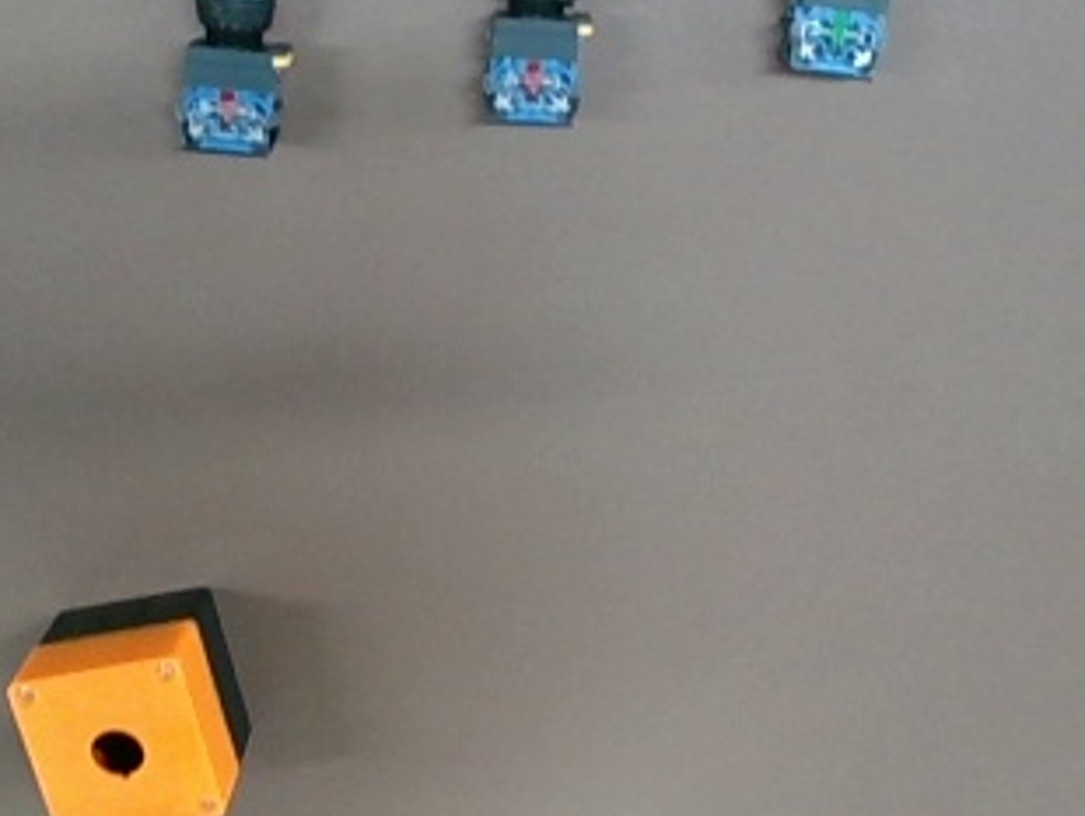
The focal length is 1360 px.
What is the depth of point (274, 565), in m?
0.60
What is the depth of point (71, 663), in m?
0.55
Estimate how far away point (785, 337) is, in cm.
57.3
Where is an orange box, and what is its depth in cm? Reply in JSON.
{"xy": [131, 723], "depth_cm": 54.9}
